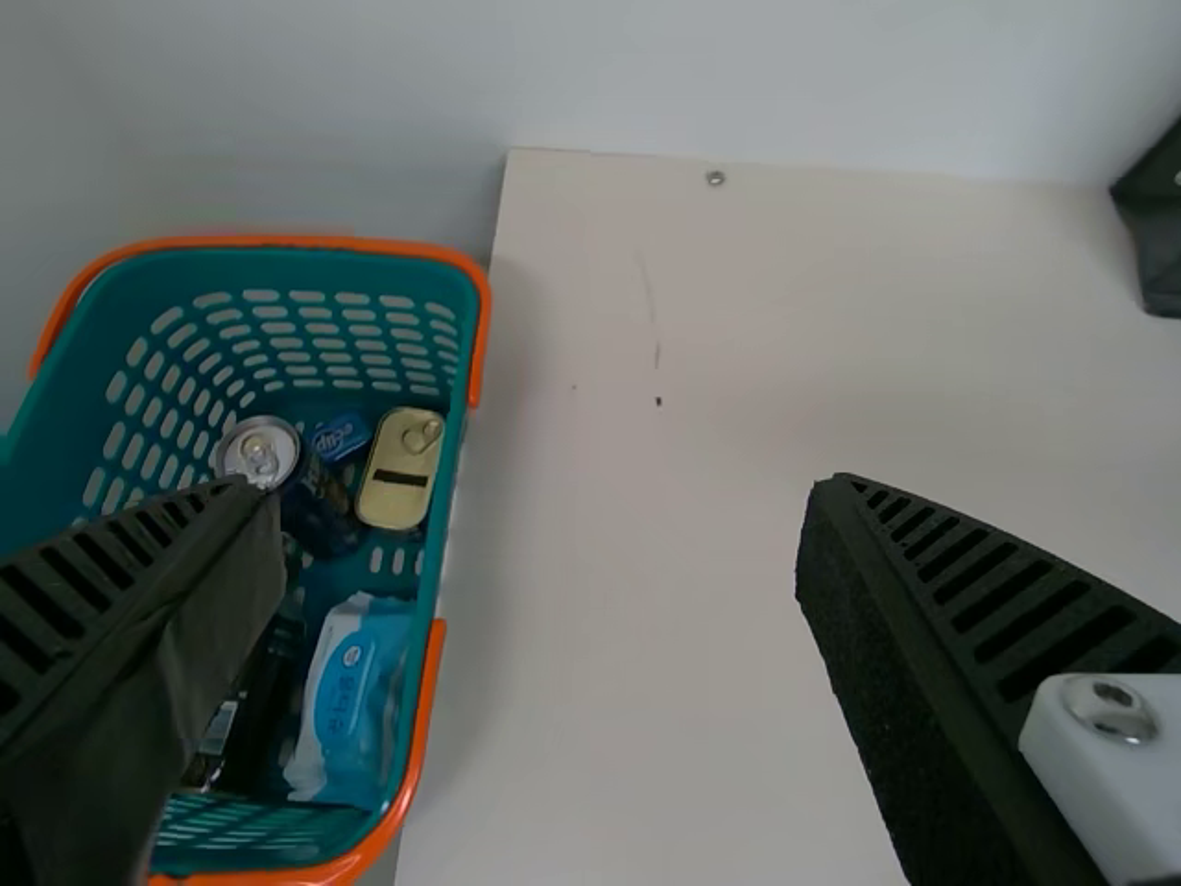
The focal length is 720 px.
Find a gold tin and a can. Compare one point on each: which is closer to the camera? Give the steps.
Gold tin: at (403, 467), depth ~ 56.3 cm
Can: at (318, 514), depth ~ 50.6 cm
Depths: 50.6 < 56.3
Closer: can
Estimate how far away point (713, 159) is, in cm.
58.0
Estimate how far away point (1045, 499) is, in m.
0.461
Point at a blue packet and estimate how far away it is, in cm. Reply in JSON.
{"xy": [342, 436], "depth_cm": 60.0}
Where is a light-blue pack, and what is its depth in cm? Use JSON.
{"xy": [353, 706], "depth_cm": 47.1}
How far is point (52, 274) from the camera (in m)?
0.527
